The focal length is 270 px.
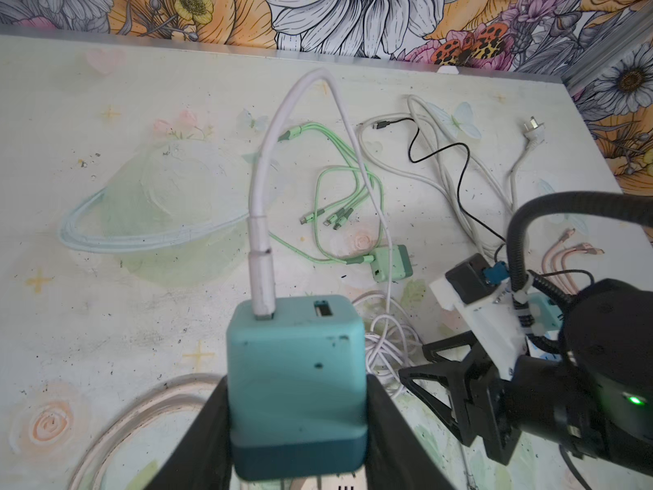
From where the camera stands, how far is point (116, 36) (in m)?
0.401

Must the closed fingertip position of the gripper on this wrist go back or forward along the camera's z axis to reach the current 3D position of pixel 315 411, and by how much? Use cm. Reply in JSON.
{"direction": "back", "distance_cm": 1.7}

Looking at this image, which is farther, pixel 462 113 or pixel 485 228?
pixel 462 113

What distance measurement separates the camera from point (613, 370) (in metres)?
0.164

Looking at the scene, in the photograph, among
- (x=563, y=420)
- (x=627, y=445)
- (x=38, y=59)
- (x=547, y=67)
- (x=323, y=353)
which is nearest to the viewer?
(x=323, y=353)

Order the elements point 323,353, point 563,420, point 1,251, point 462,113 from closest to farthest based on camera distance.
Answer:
1. point 323,353
2. point 563,420
3. point 1,251
4. point 462,113

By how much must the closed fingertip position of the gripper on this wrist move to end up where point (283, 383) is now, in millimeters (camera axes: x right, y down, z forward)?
(-2, -12, -19)

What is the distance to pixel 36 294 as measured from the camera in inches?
10.34

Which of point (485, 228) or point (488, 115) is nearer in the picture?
point (485, 228)

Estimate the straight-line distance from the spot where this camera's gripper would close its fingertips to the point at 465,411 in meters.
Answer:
0.223

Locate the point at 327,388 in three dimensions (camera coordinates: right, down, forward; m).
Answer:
(0.000, 0.037, 0.078)

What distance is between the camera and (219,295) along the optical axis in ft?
1.039

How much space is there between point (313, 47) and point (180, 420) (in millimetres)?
574

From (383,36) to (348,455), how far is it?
61.3cm

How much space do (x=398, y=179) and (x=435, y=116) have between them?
159 mm

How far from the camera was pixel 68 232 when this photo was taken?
0.945ft

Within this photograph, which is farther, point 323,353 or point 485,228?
point 485,228

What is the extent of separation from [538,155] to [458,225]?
25.8cm

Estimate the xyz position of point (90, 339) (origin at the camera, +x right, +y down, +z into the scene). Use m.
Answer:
(-0.246, 0.092, 0.266)

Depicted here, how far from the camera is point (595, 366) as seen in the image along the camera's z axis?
169 millimetres

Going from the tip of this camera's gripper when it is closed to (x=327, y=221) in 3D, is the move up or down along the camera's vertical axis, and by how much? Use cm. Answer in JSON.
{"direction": "up", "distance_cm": 7.9}

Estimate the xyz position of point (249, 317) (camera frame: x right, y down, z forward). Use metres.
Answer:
(-0.023, 0.020, 0.081)

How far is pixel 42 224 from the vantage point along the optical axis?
282mm

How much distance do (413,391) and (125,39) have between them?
0.622 meters

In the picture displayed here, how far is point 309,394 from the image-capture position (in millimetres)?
78

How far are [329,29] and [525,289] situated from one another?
486 millimetres

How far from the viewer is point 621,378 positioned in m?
0.160
